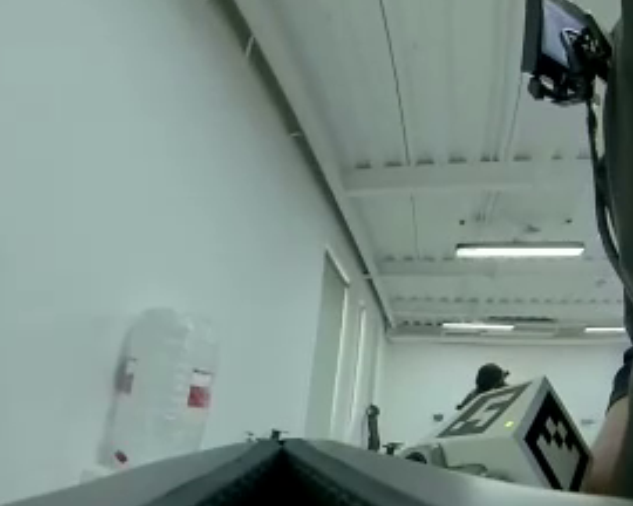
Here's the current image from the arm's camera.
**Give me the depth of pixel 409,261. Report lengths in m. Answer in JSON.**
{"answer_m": 4.217}

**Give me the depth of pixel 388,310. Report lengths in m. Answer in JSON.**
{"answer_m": 4.840}

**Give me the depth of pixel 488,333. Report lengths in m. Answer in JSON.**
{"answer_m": 4.777}

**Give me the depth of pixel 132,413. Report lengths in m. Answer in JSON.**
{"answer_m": 0.825}

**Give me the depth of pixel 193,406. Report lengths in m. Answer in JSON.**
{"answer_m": 0.886}

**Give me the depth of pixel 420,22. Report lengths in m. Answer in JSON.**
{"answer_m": 1.681}

